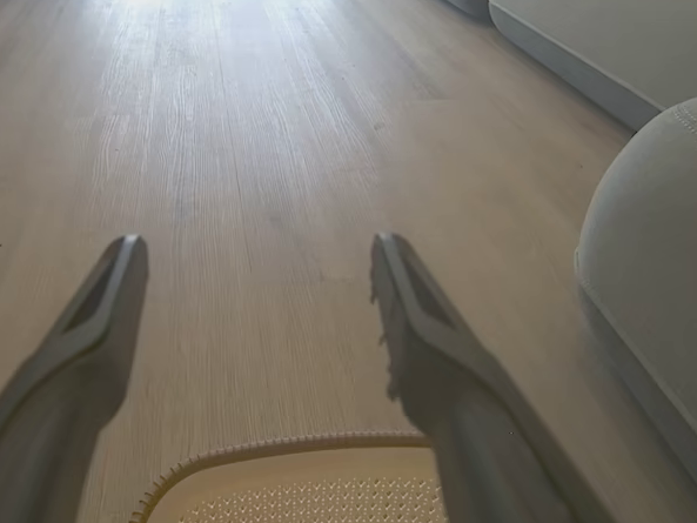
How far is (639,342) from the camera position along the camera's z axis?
63.6 centimetres

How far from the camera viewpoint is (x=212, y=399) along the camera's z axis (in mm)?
681

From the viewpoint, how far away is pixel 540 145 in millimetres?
1187

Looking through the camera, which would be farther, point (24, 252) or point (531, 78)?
point (531, 78)

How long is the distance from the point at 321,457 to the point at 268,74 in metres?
1.109

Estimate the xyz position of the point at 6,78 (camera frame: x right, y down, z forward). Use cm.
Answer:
(-85.2, -45.1, 130.3)

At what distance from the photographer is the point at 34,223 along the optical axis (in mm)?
895

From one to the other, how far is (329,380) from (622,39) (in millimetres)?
916

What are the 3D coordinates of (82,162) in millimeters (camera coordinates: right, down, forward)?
(-507, -185, 1041)

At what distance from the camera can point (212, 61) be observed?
1448 millimetres

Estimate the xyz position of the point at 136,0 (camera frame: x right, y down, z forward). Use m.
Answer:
(-0.730, -0.901, 1.839)

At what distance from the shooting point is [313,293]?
2.714 feet

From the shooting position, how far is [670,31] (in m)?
1.041

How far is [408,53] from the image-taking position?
154.3cm

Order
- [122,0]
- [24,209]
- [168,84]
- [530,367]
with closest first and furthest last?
1. [530,367]
2. [24,209]
3. [168,84]
4. [122,0]

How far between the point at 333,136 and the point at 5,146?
0.662 metres

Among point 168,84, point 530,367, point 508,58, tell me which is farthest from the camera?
point 508,58

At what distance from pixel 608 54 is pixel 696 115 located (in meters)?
0.707

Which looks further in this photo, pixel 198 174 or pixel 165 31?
pixel 165 31

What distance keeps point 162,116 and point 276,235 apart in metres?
0.483

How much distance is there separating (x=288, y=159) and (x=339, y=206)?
0.176 metres

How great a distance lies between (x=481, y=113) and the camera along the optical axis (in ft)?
4.207

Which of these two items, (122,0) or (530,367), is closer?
(530,367)
